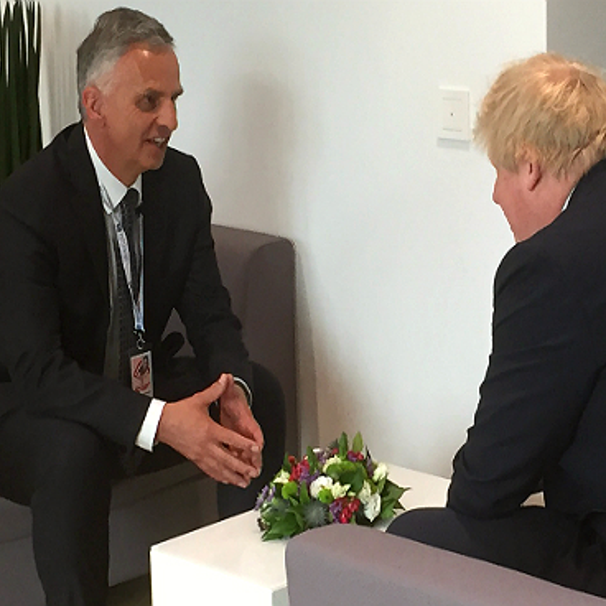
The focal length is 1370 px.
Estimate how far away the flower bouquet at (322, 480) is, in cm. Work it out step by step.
Edge pixels: (256, 510), (407, 488)
Physical size ≈ 26.2 cm
Size in pixels = √((407 - 256)² + (510 - 488)²) = 153 px
Distance = focal length × physical size / size in pixels = 1370 × 26.2 / 153 = 234.6 cm
